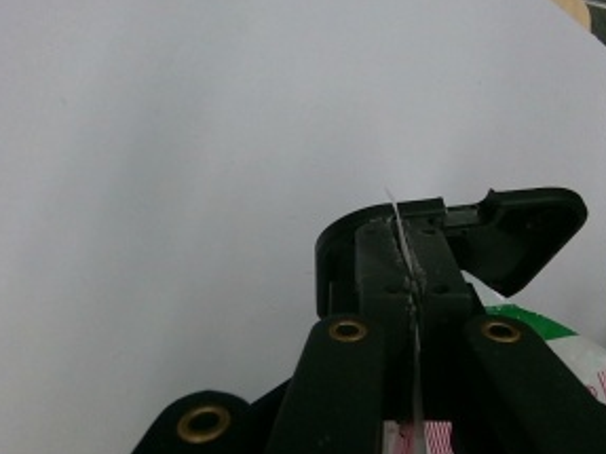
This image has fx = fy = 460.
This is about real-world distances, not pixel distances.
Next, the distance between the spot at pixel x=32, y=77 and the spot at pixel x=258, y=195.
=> Straight-line distance, the spot at pixel x=32, y=77 to the spot at pixel x=258, y=195: 15.6 cm.
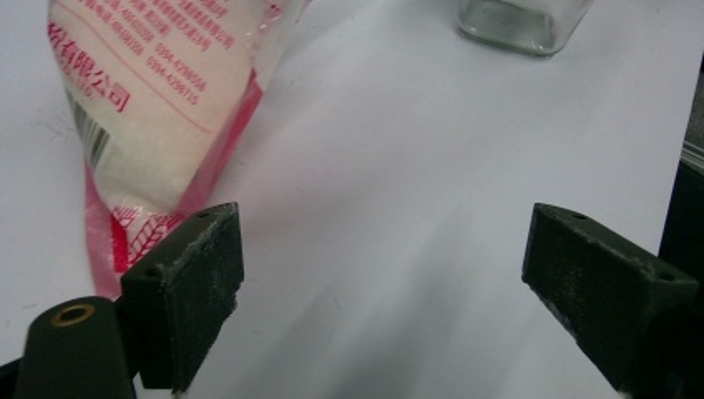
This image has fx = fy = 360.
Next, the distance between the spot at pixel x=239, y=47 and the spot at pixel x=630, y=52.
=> Straight-line distance, the spot at pixel x=239, y=47 to the spot at pixel x=630, y=52: 27.7 cm.
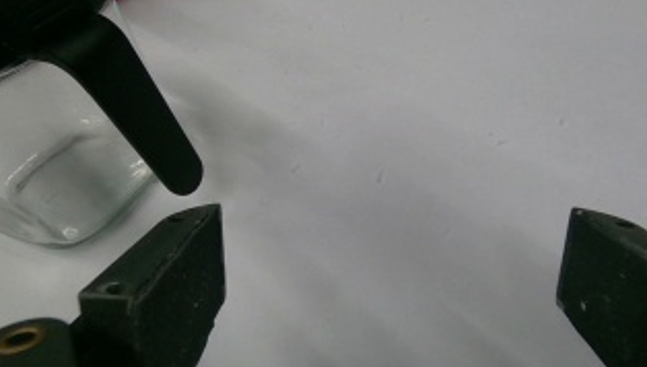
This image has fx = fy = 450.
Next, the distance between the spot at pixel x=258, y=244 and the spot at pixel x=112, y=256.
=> Straight-line distance, the spot at pixel x=258, y=244 to the spot at pixel x=112, y=256: 5.4 cm.
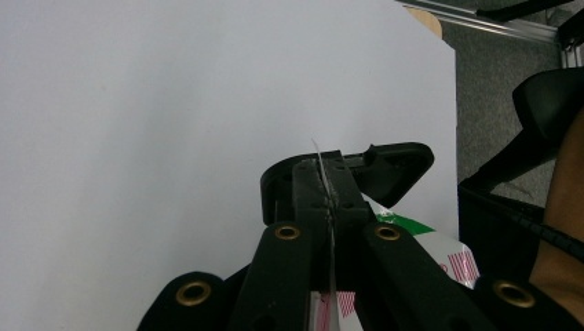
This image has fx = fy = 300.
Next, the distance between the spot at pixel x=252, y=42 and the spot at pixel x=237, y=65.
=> Straight-line distance, the spot at pixel x=252, y=42 to the spot at pixel x=237, y=65: 3.2 cm.
